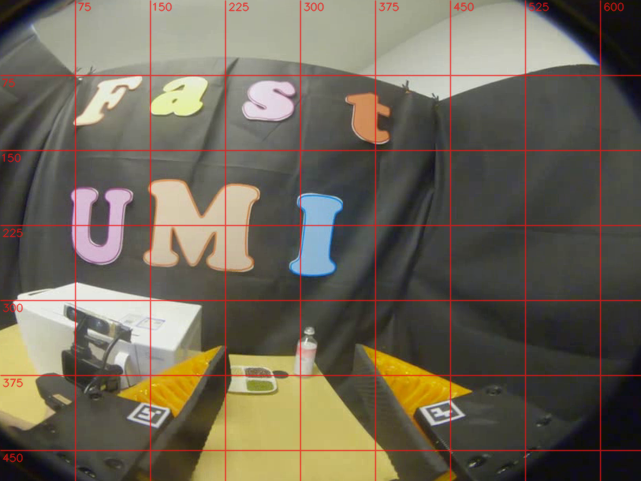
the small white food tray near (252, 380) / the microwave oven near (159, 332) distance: 367 mm
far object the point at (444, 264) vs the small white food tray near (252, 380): the point at (444, 264)
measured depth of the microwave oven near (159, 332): 384 mm
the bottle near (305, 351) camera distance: 688 mm
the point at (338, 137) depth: 861 mm
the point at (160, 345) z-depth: 333 mm
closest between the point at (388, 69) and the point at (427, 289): the point at (427, 289)
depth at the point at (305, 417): 477 mm
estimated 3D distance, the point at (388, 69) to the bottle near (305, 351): 2105 mm
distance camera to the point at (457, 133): 838 mm
